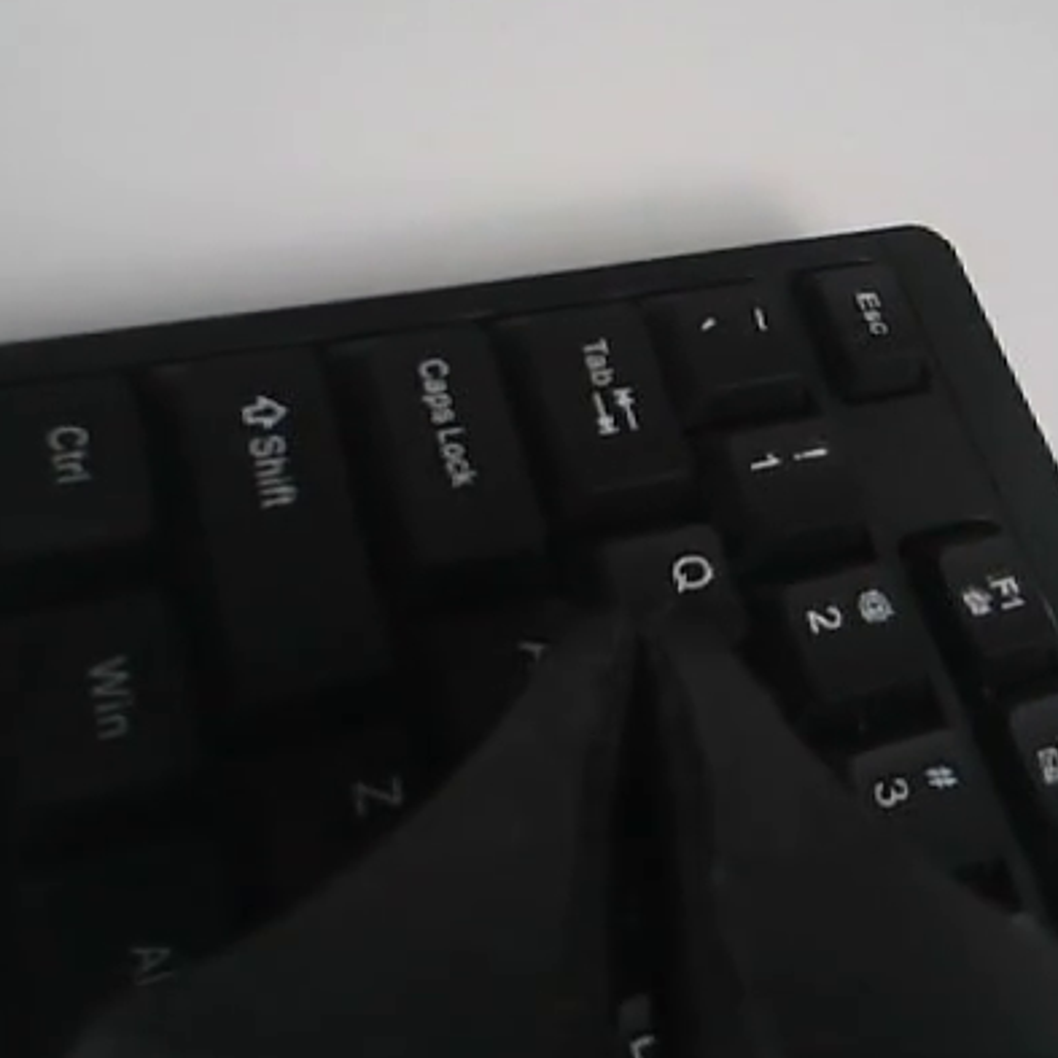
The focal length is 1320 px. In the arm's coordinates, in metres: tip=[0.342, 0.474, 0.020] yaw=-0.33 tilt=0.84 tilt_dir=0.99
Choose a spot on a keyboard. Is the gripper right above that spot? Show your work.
Keyboard: at (157, 609)
Spot straight below the gripper: (552, 823)
Gap right in the picture ≈ -0.044 m
Gap up in the picture ≈ 0.014 m
Picture right, in the arm's axes = (cos(yaw), sin(yaw)) = (cos(-0.33), sin(-0.33)) = (0.946, -0.324)
Picture up, in the arm's axes = (-sin(yaw), cos(yaw)) = (0.324, 0.946)
Move = gap right × picture right + gap up × picture up = -0.044 × (0.946, -0.324) + 0.014 × (0.324, 0.946) = (-0.037, 0.027) m
Target = tip + move = (0.342, 0.474) + (-0.037, 0.027) = (0.305, 0.501) m
Distance to move = √((-0.037)² + 0.027²) = 0.046 m
Lined up (within 0.02 m)? 0.046 ≥ 0.02, so no
